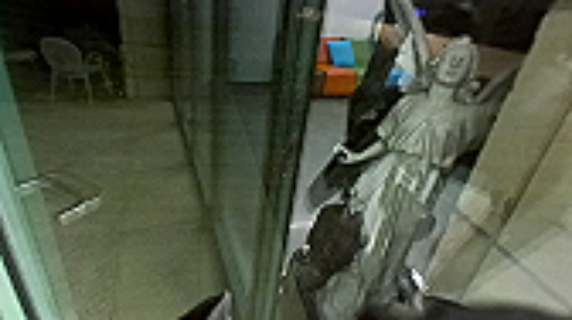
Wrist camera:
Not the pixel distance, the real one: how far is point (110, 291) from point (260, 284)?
47.0 inches
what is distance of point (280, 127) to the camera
28.8 inches
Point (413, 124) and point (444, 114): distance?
4.8 inches
